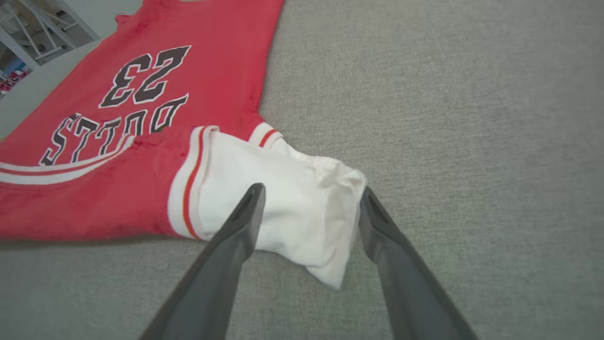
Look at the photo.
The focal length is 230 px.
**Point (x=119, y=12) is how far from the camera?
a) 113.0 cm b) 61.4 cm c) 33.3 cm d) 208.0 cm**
b

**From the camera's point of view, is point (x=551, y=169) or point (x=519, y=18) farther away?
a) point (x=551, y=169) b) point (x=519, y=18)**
b

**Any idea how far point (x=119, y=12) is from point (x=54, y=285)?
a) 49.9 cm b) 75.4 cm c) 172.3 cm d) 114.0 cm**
b

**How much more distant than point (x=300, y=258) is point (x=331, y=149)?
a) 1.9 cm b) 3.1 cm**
b

